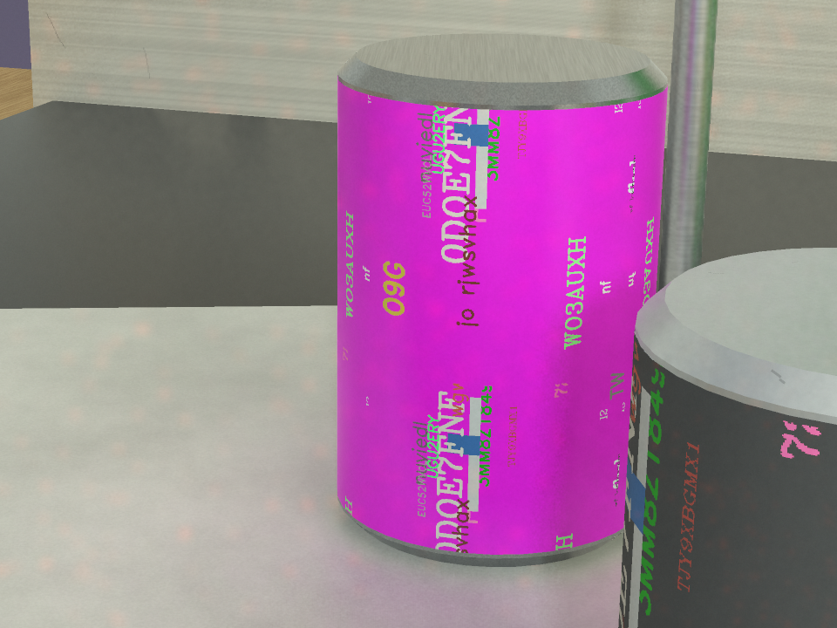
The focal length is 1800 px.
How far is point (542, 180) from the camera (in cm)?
37.5
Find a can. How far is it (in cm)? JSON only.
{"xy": [493, 290], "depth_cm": 38.2}
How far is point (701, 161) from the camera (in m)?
0.581
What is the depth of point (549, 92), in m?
0.372
